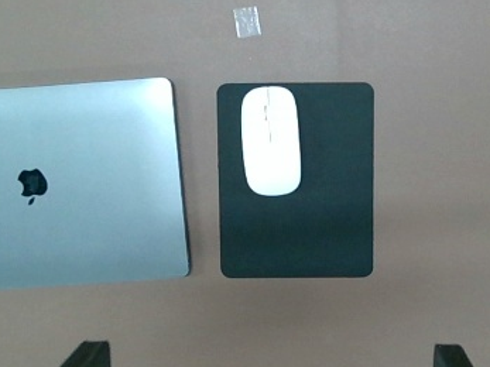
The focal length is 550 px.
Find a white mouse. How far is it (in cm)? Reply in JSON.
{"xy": [270, 143], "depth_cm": 56.0}
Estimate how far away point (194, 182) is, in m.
0.580
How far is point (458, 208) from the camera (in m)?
0.582
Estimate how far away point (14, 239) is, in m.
0.578
